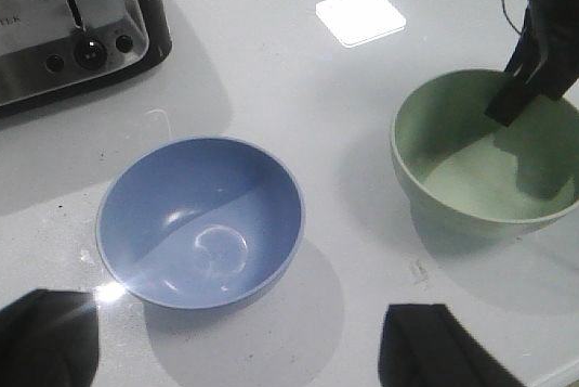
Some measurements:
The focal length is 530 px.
If the blue bowl at (200,221) is the target, which direction of camera turn would worsen the aim, right or left?
Right
If this photo were rotated 360 degrees, which side would the green bowl at (485,178) be on, right or left?
Right
